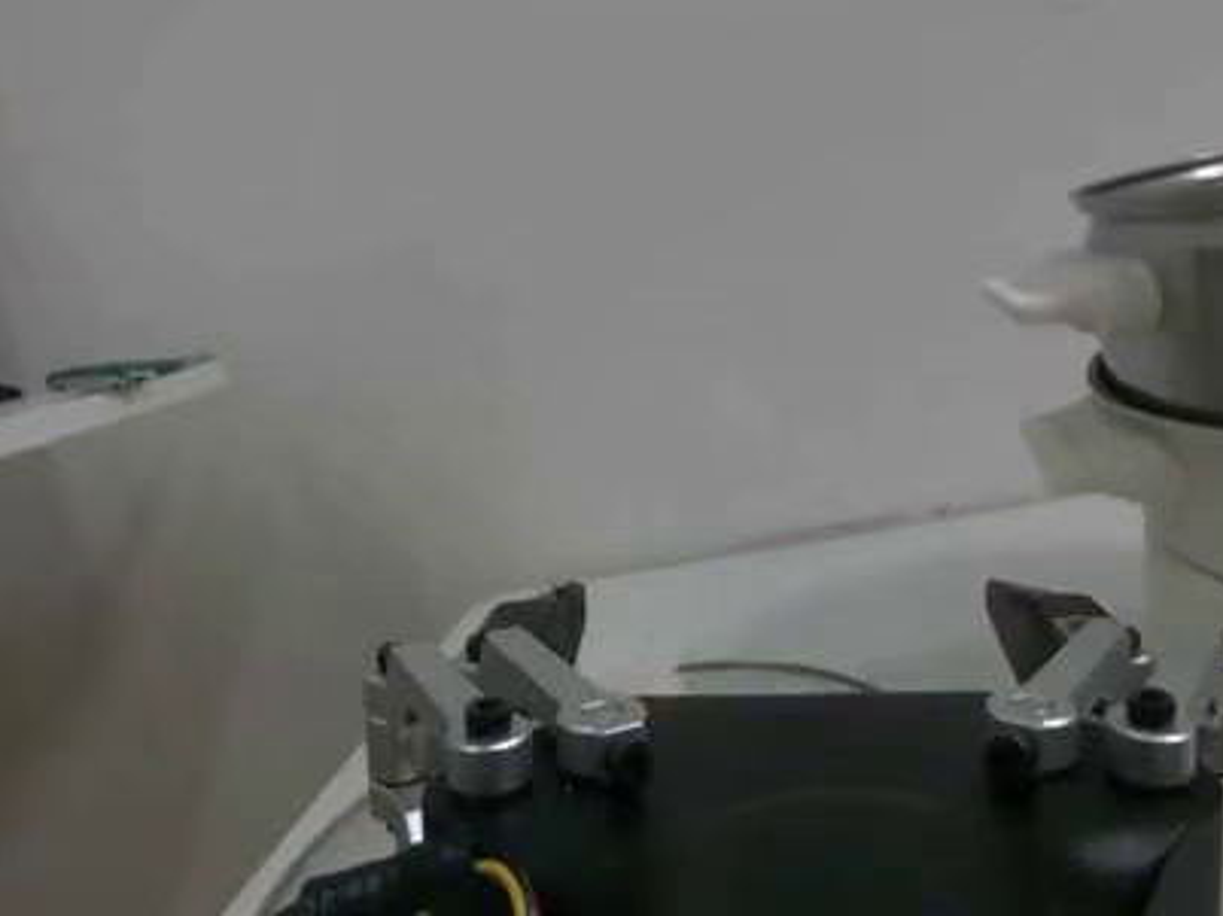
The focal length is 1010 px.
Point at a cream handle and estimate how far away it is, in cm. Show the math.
Pixel: (1087, 290)
Endpoints: (997, 280), (1159, 302)
Apparent span = √((1159 - 997)² + (302 - 280)²) = 163 px
Physical span ≈ 5.6 cm
Depth = focal length · physical span / apparent span = 1010 · 5.6 / 163 = 34.7 cm
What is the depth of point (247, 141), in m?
0.714
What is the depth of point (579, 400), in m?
0.725
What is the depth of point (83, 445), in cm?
76.5
